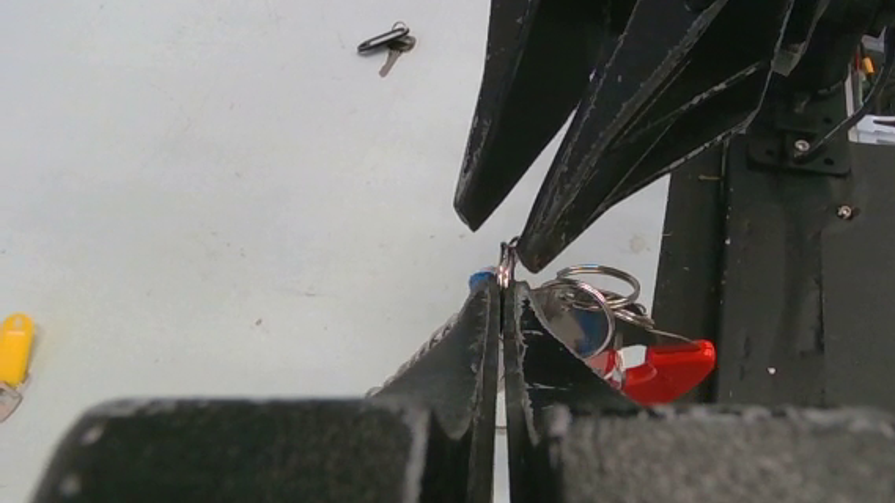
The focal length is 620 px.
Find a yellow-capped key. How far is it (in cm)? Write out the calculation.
Position in the image: (19, 327)
Endpoints: (16, 315), (16, 385)
Size in the image = 385 - 315 = 70 px
Real size ≈ 4.5 cm
Distance = focal length * real size / size in the image = 620 * 4.5 / 70 = 39.9 cm
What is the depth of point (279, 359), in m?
0.39
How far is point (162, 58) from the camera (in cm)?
55.8
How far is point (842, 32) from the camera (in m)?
0.41
